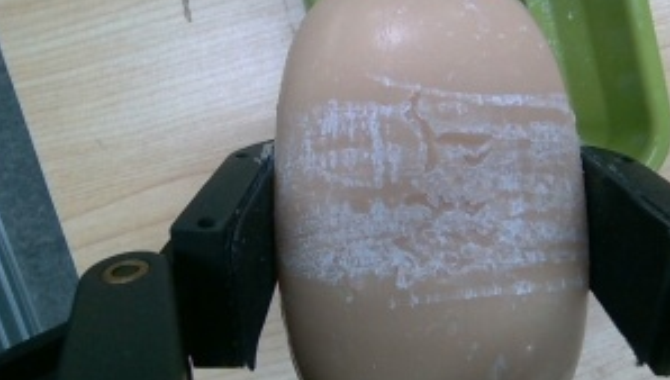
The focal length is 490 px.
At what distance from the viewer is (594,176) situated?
83mm

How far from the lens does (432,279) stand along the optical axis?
0.243 feet

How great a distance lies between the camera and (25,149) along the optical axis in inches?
36.42

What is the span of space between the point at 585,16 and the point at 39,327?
42.30 inches

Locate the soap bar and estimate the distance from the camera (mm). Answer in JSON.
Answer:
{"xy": [430, 214], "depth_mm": 74}

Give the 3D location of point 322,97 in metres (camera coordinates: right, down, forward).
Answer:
(-0.002, -0.015, 0.079)

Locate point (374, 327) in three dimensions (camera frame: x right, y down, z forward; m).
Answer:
(0.006, 0.021, 0.075)

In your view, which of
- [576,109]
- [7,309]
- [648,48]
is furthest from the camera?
[7,309]

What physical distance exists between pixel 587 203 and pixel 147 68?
15.7cm

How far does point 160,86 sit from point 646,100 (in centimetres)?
16.1

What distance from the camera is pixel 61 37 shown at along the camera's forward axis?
7.31 inches

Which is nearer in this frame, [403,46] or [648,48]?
[403,46]

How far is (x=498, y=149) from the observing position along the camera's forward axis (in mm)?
75

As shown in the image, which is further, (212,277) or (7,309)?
(7,309)

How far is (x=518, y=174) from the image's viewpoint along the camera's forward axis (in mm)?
76

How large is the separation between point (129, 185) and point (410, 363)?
0.483 ft

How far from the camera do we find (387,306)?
7.5 cm

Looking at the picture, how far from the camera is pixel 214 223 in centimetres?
7.3
